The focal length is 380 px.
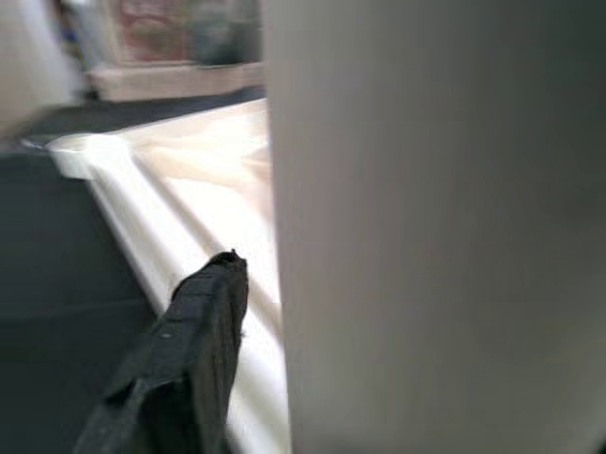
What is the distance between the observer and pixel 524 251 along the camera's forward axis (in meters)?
0.062

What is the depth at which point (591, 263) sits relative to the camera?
0.060 m

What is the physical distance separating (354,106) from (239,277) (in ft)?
0.170

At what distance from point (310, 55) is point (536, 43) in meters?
0.031

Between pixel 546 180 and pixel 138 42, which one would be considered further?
pixel 138 42

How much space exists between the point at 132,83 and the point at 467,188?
1075 millimetres

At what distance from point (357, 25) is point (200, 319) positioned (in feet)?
0.182

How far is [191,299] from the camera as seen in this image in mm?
76

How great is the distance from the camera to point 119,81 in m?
0.964

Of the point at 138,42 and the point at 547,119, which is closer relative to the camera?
the point at 547,119

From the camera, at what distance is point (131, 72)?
967 millimetres

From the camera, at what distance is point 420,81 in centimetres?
5.8

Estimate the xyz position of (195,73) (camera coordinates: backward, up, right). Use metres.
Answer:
(-0.973, 0.384, -0.274)

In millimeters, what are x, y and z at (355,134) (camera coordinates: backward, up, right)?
(-66, 15, 9)

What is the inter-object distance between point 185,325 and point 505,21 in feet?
0.220

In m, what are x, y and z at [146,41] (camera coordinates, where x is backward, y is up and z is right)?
(-0.947, 0.454, -0.389)

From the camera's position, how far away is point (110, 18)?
3.031 feet

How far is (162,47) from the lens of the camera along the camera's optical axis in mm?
955

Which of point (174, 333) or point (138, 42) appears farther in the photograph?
point (138, 42)

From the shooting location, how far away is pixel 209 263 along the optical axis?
0.347ft
